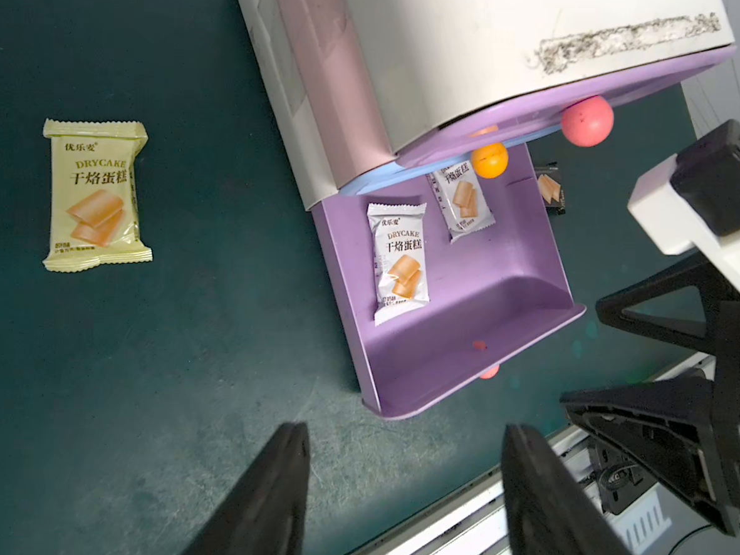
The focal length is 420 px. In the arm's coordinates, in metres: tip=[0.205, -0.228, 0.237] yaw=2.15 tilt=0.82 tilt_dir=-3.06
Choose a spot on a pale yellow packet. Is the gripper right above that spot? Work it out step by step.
Pale yellow packet: at (97, 195)
Going straight down, the gripper lands at: (260, 365)
Gap right in the image: about -0.104 m
Gap up in the image: about 0.098 m
Image right, in the arm's axes = (cos(yaw), sin(yaw)) = (cos(2.15), sin(2.15)) = (-0.547, 0.837)
Image up, in the arm's axes = (-sin(yaw), cos(yaw)) = (-0.837, -0.547)
Move = gap right * image right + gap up * image up = -0.104 * (-0.547, 0.837) + 0.098 * (-0.837, -0.547) = (-0.025, -0.141) m
Target = tip + move = (0.205, -0.228) + (-0.025, -0.141) = (0.180, -0.369) m
Distance to move = sqrt((-0.025)^2 + (-0.141)^2) = 0.143 m
Lined up (within 0.02 m)? 0.143 >= 0.02, so no
